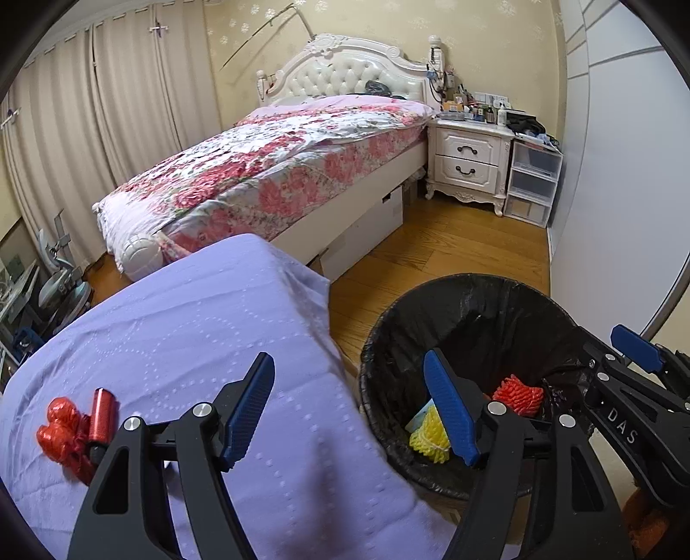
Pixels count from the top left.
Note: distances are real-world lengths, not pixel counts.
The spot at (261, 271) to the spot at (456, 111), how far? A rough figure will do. 6 ft.
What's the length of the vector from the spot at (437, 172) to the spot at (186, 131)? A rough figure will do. 9 ft.
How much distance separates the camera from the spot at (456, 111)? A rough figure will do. 4 ft.
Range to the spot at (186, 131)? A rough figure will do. 7 ft.
